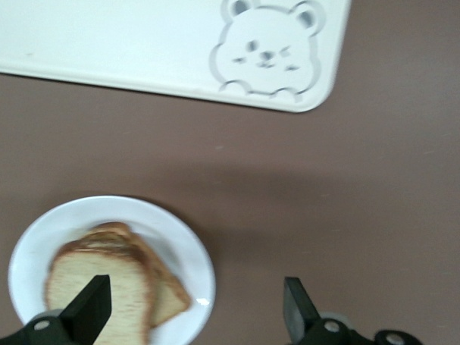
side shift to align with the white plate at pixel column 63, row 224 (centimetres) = left: 15.5
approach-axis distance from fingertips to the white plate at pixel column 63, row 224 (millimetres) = 150
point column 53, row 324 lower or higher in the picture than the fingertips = lower
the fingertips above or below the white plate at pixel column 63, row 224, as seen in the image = below
